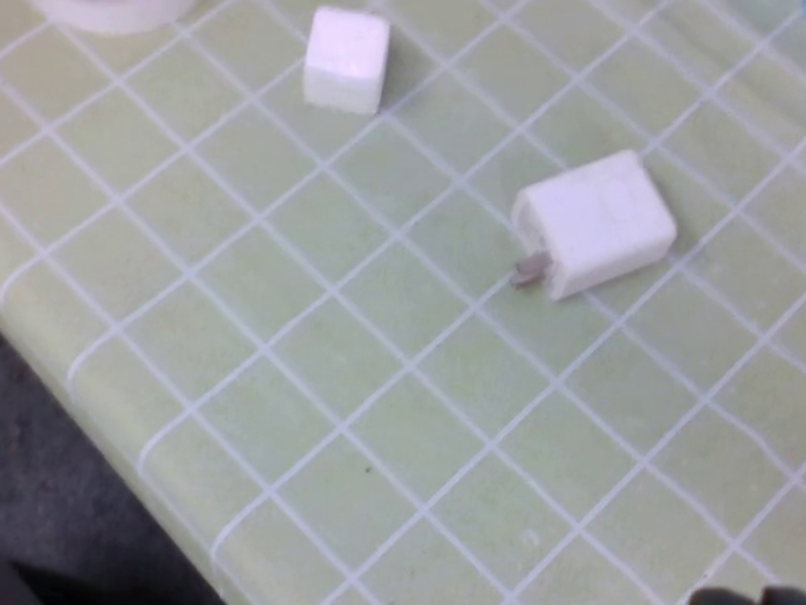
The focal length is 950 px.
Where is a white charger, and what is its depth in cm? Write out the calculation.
Pixel: (593, 222)
Endpoints: (527, 250), (660, 196)
Size in the image = sqrt((660 - 527)**2 + (250 - 196)**2) = 144 px
Real size ~ 5.8 cm
Distance = focal length * real size / size in the image = 950 * 5.8 / 144 = 38.3 cm
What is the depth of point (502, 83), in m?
0.449
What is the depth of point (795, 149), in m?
0.444
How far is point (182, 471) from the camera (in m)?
0.383
